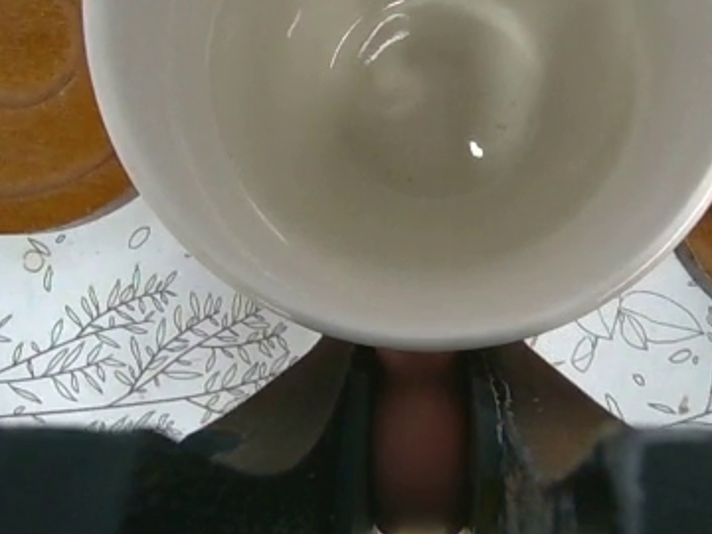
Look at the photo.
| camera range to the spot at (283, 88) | 13.3 centimeters |
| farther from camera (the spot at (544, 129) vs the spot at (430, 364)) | The spot at (544, 129) |
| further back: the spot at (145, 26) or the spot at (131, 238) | The spot at (131, 238) |
